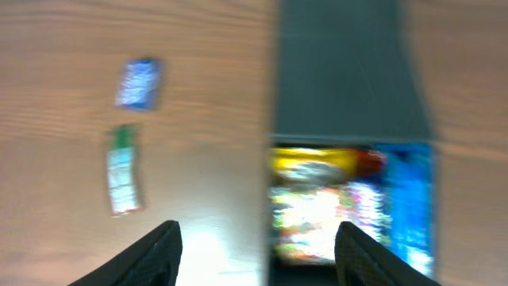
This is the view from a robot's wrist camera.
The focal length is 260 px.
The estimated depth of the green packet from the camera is 0.413 m.
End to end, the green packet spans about 0.143 m.
